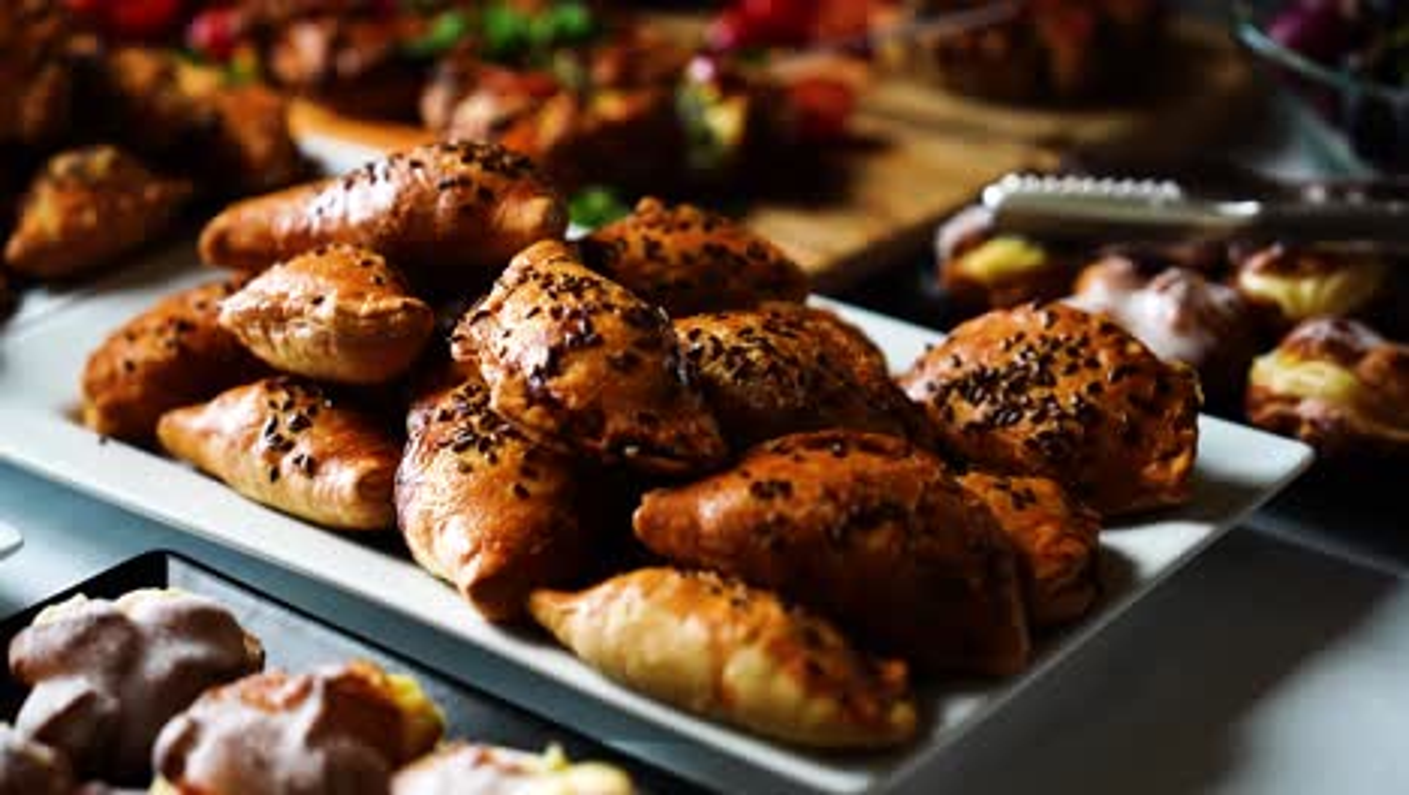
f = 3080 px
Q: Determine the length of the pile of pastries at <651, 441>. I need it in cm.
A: 27.8
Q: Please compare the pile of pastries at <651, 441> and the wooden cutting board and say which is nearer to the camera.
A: pile of pastries
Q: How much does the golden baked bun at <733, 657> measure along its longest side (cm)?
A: 9.4
